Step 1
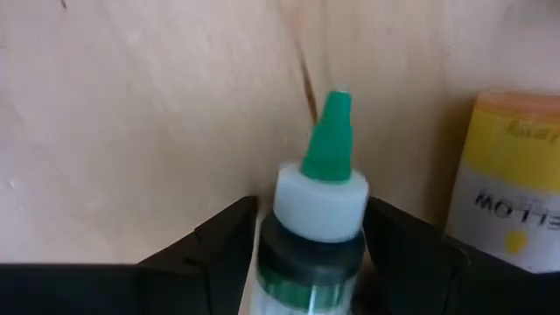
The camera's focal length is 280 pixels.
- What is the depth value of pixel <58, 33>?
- About 3.6 inches
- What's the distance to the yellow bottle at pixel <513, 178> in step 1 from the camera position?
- About 3.0 inches
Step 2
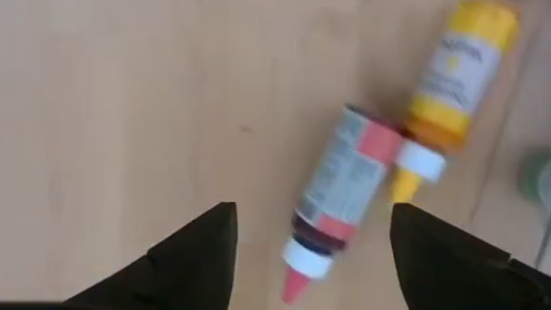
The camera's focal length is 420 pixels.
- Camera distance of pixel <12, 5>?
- About 10.0 inches
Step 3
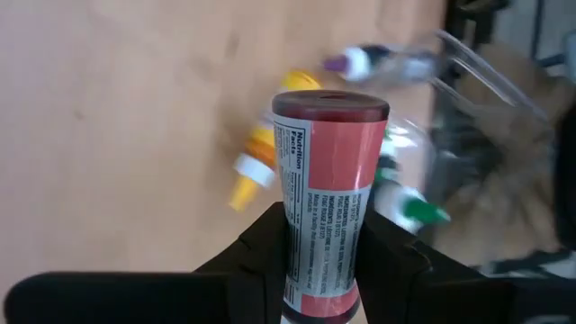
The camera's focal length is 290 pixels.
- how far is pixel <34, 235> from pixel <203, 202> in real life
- About 4.4 inches
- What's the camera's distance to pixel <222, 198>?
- About 9.6 inches
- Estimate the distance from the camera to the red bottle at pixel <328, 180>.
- About 2.9 inches
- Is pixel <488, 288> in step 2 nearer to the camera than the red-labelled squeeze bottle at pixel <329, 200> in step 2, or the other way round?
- Pixel <488, 288> in step 2
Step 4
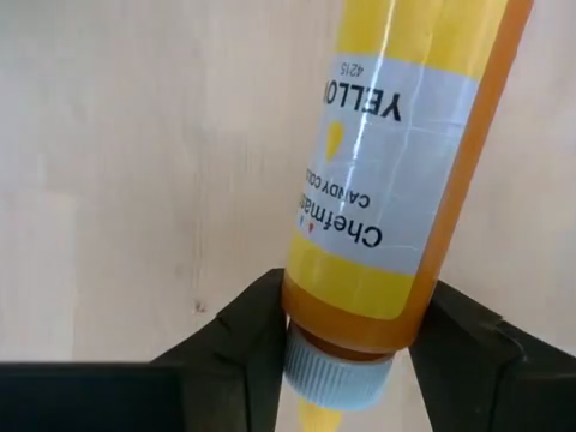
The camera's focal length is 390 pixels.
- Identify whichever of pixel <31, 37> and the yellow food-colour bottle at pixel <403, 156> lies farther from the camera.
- Pixel <31, 37>
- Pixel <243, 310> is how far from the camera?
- About 3.1 inches
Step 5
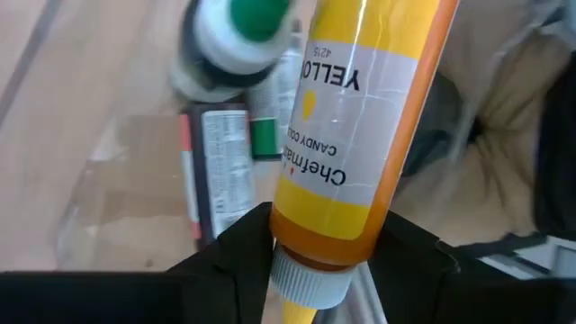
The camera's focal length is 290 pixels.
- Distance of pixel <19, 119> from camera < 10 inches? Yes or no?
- Yes
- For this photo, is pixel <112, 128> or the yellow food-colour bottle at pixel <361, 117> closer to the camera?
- The yellow food-colour bottle at pixel <361, 117>
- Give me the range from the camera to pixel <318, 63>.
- About 2.9 inches
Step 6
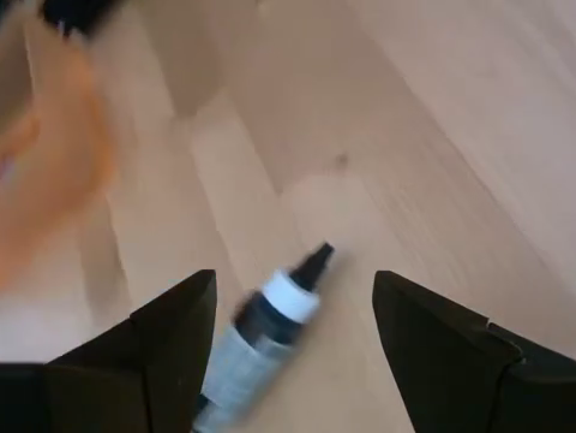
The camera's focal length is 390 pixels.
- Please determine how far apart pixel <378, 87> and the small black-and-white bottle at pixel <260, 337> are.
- About 5.9 inches
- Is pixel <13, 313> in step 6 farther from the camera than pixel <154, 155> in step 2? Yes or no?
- Yes
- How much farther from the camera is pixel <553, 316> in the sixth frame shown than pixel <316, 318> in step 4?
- 3.4 inches
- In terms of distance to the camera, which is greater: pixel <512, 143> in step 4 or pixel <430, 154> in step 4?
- Pixel <512, 143> in step 4
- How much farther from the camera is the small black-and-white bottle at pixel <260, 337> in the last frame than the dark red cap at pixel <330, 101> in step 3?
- 4.7 inches
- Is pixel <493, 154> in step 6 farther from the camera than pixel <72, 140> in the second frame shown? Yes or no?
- No
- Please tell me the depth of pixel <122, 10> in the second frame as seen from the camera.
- About 9.9 inches
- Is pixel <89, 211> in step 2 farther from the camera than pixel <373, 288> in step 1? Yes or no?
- Yes
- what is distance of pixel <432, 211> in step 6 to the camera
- About 7.7 inches
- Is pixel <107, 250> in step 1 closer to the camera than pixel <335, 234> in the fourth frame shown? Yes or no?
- No
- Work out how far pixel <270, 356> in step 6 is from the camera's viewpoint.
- About 7.6 inches
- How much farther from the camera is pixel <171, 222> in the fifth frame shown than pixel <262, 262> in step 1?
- 3.4 inches
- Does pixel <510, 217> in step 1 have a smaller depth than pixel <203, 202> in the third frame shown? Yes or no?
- Yes
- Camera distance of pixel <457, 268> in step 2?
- About 2.9 inches
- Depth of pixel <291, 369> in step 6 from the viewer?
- About 8.3 inches
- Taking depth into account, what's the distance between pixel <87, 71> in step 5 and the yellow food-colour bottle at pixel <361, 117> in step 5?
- About 6.0 inches
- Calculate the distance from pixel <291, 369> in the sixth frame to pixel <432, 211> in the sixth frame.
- About 4.4 inches
